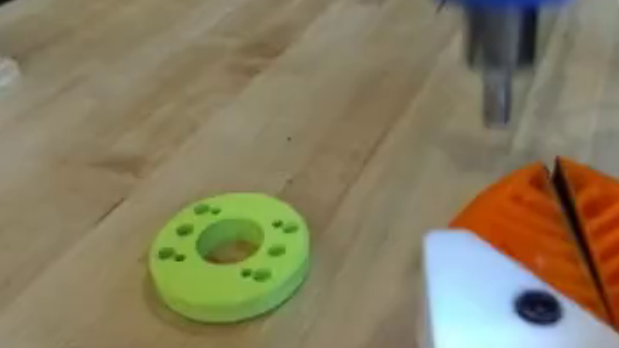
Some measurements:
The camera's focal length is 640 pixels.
(1) Would you say the green disc is wider than 20cm?
Solution: No.
(2) How far is the green disc from where the picture was taken?
Solution: I'd estimate 37.8cm.
